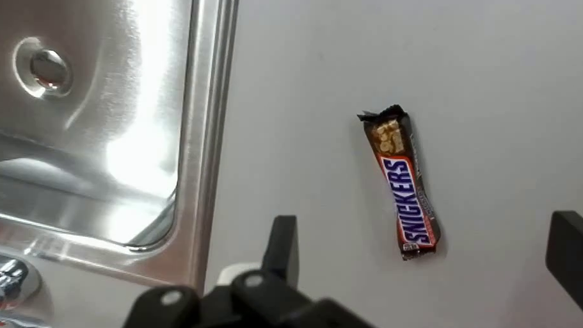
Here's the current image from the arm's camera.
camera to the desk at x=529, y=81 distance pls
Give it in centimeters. It's about 33 centimeters away.
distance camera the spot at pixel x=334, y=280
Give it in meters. Around 0.42 meters.
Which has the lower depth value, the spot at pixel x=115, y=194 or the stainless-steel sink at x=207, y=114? The stainless-steel sink at x=207, y=114.
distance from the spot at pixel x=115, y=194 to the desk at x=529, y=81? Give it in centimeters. It's about 40 centimeters.
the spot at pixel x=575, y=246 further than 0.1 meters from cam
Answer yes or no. Yes
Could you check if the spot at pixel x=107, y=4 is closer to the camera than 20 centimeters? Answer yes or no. No
